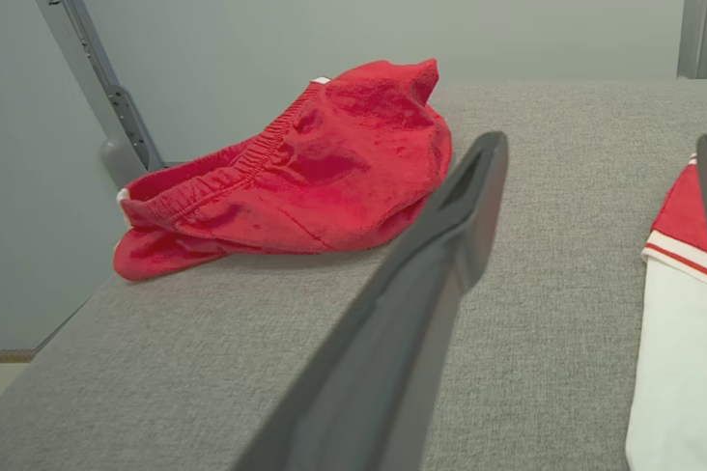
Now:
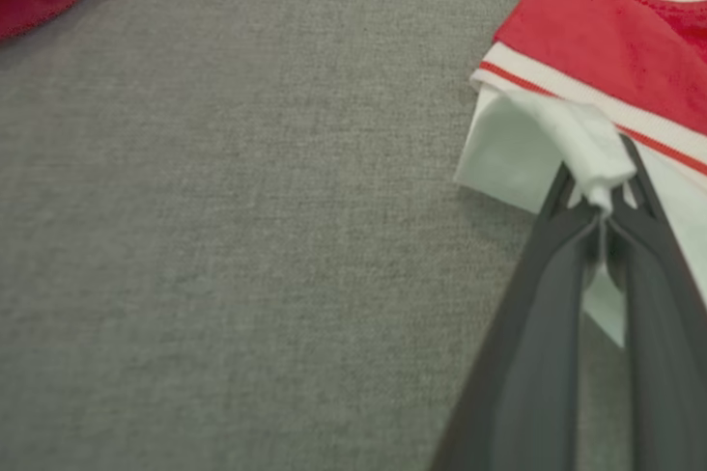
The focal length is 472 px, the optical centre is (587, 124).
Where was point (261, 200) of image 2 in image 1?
[537, 329]
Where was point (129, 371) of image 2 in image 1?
[487, 420]
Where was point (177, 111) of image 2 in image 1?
[484, 279]
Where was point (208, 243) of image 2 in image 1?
[515, 352]
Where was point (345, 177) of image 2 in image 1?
[579, 315]
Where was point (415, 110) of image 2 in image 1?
[610, 275]
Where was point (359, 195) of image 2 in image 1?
[588, 326]
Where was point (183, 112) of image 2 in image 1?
[487, 280]
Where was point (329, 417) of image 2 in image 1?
[592, 450]
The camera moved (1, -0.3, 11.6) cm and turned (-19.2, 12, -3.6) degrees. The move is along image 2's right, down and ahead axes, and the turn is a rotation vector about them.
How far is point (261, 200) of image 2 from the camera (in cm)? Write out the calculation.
Same point in image 1: (537, 329)
Lens distortion: small
Corrected for the turn = (537, 329) rotated by (19.2, -12, 3.6) degrees = (433, 158)
Shift in x = 433 − 261 = 172 px
Pixels from centre = 433 − 587 = -154 px
Depth = (focal length × move right − pixels from centre × move ahead) ÷ shift = (472 × 1 − (-154) × 11.6) ÷ 172 = (472 − (-1786.4)) ÷ 172 = 2258.4 ÷ 172 = 13.1 cm
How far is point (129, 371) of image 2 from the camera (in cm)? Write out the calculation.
Same point in image 1: (487, 420)
Lens distortion: too large to triangulate
Depth ≈ 9.9 cm
